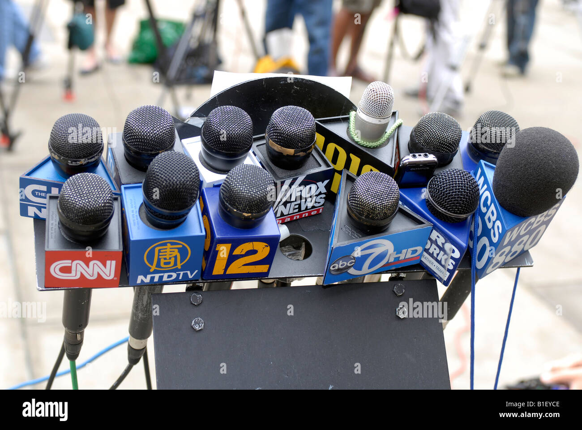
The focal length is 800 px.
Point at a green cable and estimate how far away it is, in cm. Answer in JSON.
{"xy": [370, 143], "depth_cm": 85.5}
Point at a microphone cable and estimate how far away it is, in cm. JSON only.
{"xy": [472, 302], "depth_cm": 84.0}
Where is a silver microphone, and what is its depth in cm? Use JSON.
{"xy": [374, 111], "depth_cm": 84.1}
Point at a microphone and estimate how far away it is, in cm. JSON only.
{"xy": [83, 229], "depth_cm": 70.6}
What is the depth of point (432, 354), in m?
0.82
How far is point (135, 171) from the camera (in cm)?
78.6
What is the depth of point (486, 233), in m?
0.82
